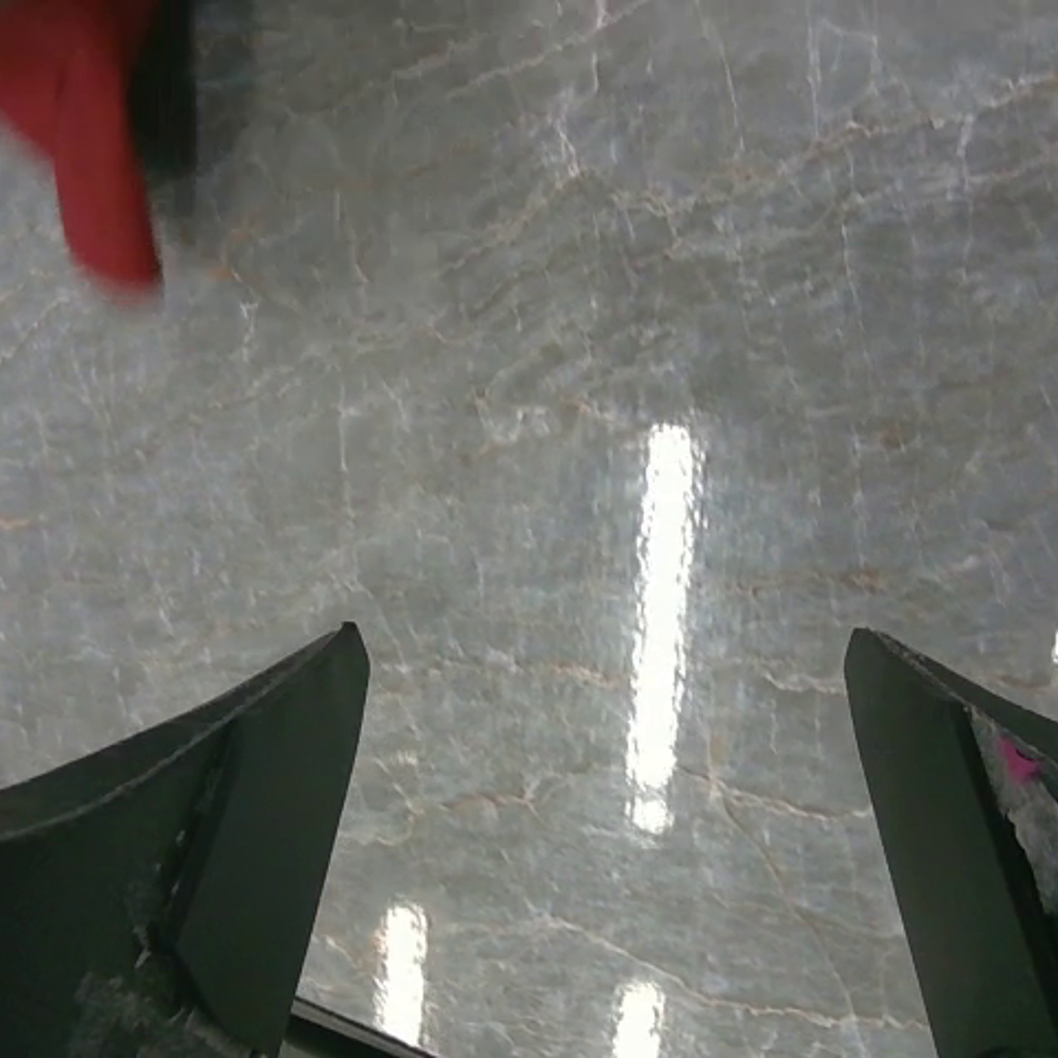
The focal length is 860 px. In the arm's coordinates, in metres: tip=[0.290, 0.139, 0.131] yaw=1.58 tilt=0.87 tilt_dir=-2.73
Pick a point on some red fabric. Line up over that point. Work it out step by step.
Red fabric: at (49, 65)
Going straight down, the gripper lands at: (774, 569)
Offset right in the image ≈ -0.216 m
Offset up in the image ≈ 0.157 m
Image right, in the arm's axes = (cos(yaw), sin(yaw)) = (cos(1.58), sin(1.58)) = (-0.009, 1.000)
Image up, in the arm's axes = (-sin(yaw), cos(yaw)) = (-1.000, -0.009)
Move = offset right × image right + offset up × image up = -0.216 × (-0.009, 1.000) + 0.157 × (-1.000, -0.009) = (-0.155, -0.217) m
New position = tip + move = (0.290, 0.139) + (-0.155, -0.217) = (0.135, -0.078) m
Length of the move = √((-0.155)² + (-0.217)²) = 0.267 m
Lined up before moving (within 0.02 m)? 0.267 ≥ 0.02, so no
